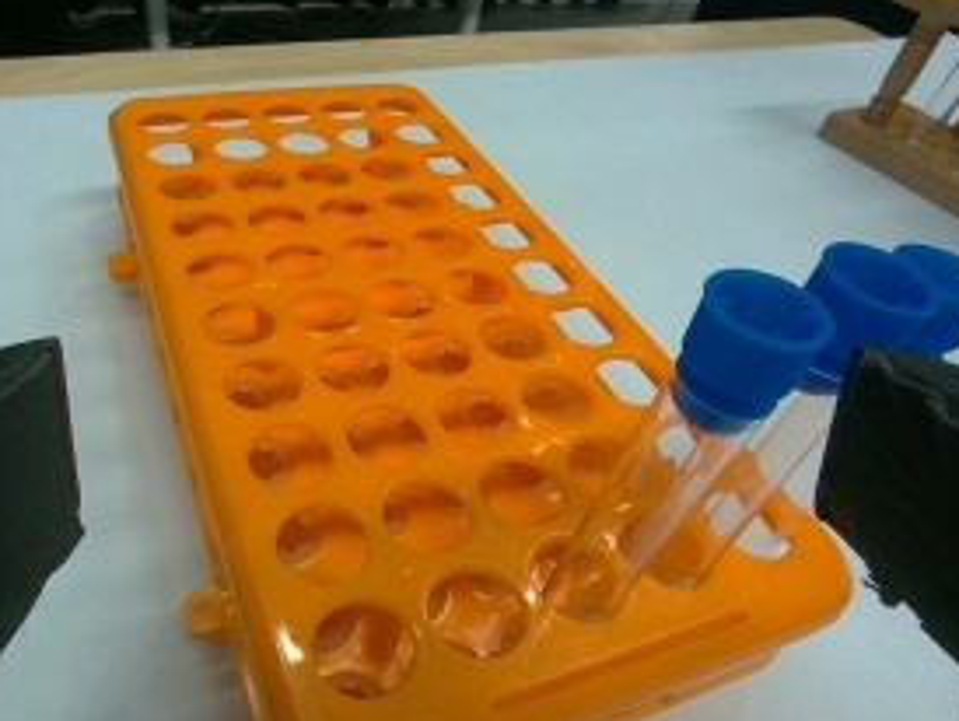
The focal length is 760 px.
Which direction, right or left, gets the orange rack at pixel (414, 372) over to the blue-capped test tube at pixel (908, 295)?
right

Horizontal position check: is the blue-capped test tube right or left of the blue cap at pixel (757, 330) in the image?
right

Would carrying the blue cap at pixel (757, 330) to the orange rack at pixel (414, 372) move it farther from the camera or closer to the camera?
farther

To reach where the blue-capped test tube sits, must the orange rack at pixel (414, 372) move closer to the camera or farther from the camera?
closer

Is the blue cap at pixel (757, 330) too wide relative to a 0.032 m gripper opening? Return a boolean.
false

